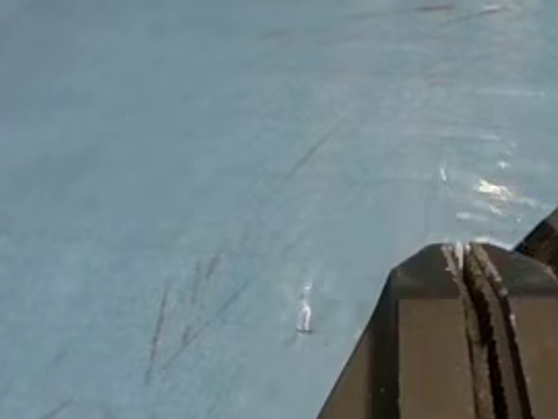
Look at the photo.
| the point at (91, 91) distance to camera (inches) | 15.0 |
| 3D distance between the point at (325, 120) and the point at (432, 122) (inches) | 1.8 |
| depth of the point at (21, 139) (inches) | 14.0 |
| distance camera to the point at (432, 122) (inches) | 13.2 |
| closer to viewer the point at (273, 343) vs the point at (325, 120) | point at (273, 343) |
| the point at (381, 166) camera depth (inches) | 12.4 |
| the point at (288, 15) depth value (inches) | 16.5 |
